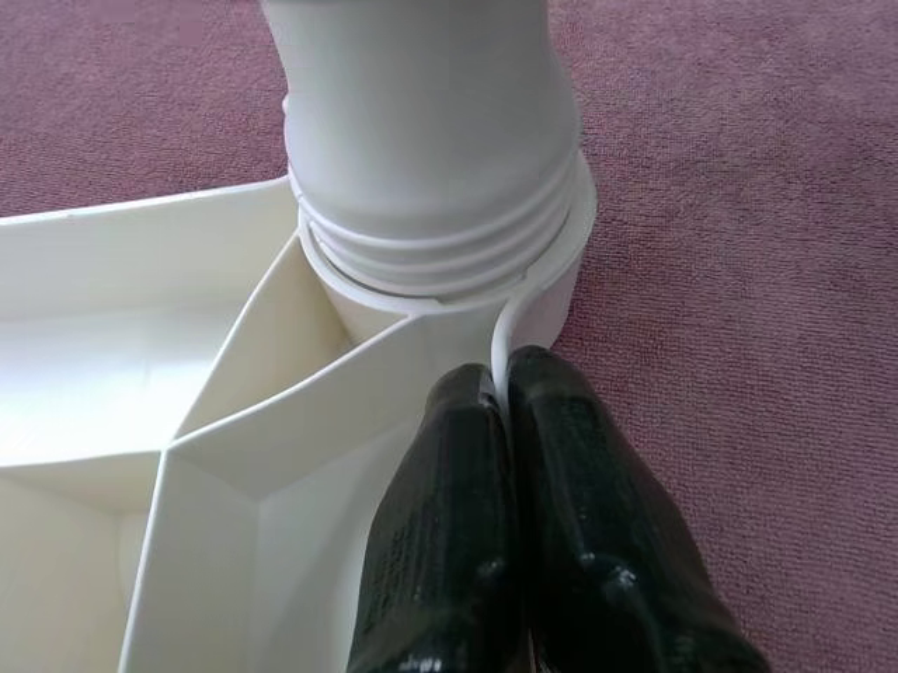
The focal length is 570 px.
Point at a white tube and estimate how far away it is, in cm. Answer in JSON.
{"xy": [431, 129], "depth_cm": 9.1}
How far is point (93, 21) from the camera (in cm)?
29.2
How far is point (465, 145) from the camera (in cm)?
9.3
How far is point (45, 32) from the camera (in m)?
0.293
